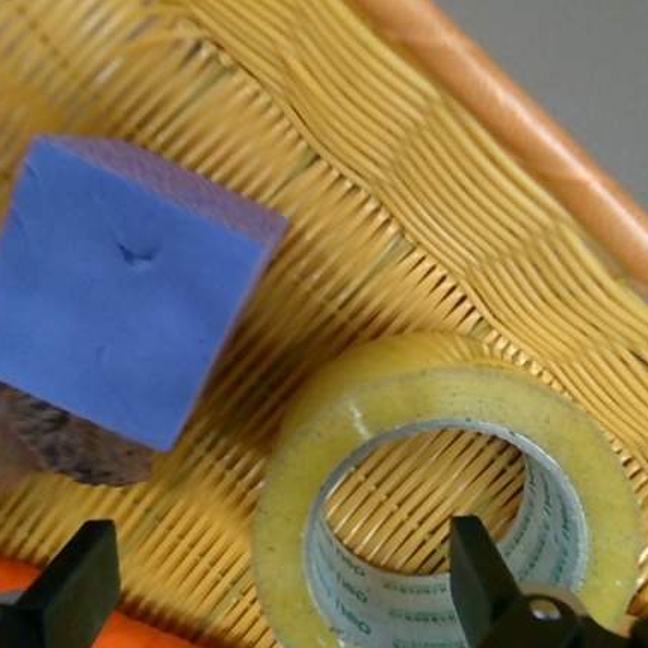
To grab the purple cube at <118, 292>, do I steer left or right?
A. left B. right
A
